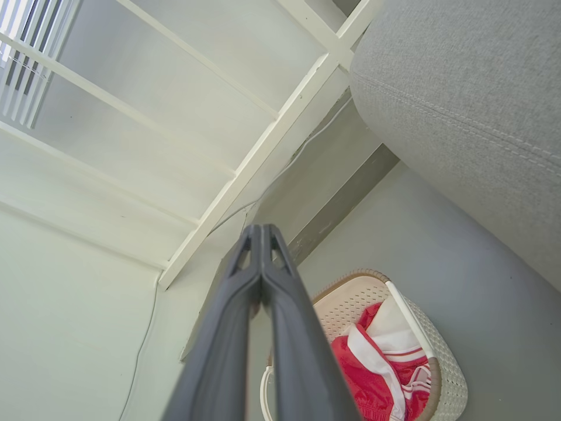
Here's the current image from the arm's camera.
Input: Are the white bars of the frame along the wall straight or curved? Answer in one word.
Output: Straight
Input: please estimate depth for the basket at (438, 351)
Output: About 36.0 centimetres.
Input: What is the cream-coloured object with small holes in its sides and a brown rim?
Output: A laundry basket
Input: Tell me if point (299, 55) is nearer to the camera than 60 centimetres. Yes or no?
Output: no
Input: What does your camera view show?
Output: My gripper is in front of a basket of red and white clothes on a grey floor, with a grey upholstered piece of furniture to the right and a white frame along the wall.
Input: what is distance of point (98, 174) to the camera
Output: The camera is 70.0 centimetres from point (98, 174).
